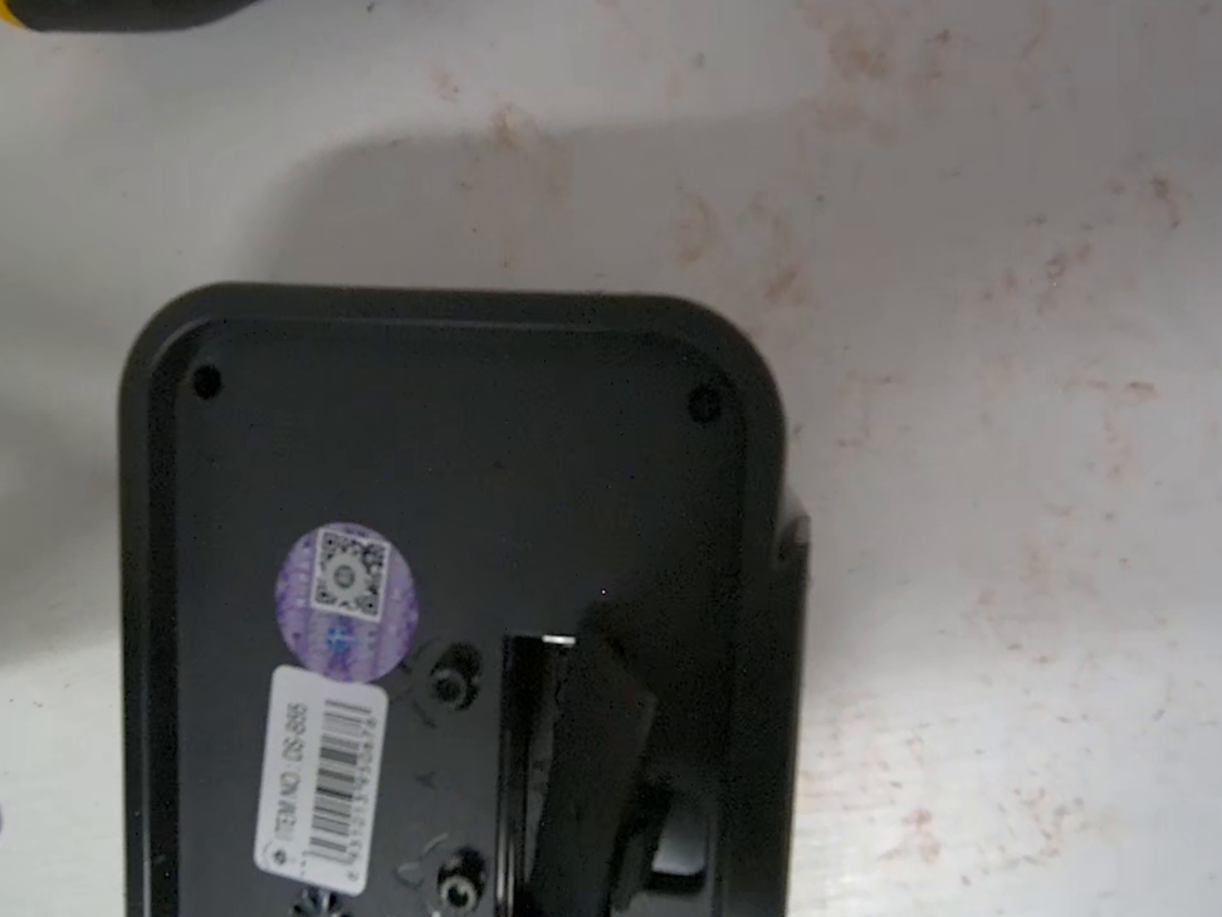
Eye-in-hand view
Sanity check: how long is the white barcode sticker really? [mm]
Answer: Maybe 31 millimeters.
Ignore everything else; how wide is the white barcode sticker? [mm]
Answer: Maybe 19 millimeters.
